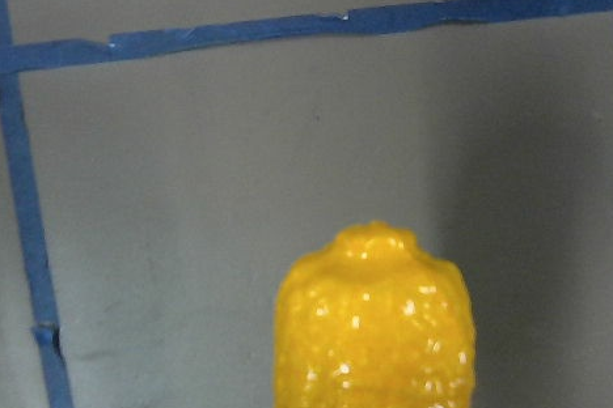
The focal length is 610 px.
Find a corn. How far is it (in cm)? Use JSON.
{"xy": [373, 331], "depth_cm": 12.2}
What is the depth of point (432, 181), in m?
0.232
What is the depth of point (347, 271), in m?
0.131
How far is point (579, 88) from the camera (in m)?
0.225
